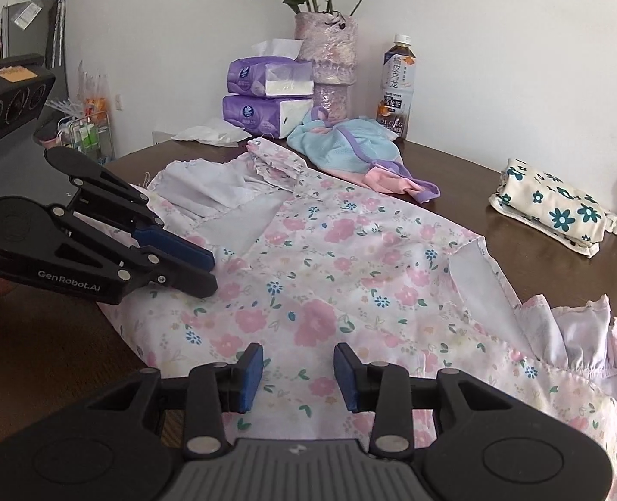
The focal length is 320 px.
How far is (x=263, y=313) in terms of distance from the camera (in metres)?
0.191

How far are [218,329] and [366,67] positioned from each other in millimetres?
622

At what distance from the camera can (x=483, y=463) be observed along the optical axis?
0.043 metres

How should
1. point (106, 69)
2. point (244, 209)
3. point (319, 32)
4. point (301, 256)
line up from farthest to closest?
point (106, 69)
point (319, 32)
point (244, 209)
point (301, 256)

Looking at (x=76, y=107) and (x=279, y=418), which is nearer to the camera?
(x=279, y=418)

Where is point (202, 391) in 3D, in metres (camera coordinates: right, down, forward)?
(-0.027, 0.036, 0.074)

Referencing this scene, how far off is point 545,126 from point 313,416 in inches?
23.62

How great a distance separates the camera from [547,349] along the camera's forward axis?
16.9cm

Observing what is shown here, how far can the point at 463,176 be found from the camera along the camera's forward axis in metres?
0.460

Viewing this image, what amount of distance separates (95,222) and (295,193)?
0.197 metres

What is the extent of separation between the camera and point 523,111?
0.452m

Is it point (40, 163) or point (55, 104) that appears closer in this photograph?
point (40, 163)

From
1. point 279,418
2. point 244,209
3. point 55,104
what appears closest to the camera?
point 279,418

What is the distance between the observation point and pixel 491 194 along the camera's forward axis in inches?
16.24

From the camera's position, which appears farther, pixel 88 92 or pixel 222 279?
pixel 88 92

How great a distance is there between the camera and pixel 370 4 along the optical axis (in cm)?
51.8

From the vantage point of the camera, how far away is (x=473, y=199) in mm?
388

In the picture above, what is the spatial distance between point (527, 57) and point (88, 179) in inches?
25.66

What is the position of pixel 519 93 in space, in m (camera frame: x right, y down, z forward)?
(0.378, -0.290, 0.442)

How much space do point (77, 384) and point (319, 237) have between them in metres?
0.216

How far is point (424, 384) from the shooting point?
8.6cm

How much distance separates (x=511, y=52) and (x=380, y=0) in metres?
0.277

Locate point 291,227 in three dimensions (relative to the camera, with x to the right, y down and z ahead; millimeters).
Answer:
(-15, -20, 282)
